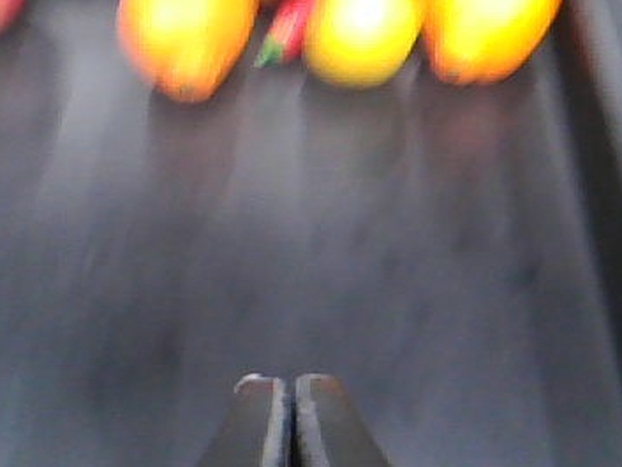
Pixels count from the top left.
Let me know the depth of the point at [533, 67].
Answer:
25.8 in.
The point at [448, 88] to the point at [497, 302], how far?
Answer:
7.3 in.
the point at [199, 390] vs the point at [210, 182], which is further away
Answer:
The point at [210, 182].
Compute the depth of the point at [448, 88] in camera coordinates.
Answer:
25.2 in.
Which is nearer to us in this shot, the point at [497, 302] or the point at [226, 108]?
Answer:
The point at [497, 302].
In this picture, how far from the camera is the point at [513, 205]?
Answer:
22.6 in.
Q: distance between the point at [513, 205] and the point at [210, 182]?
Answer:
7.9 in.
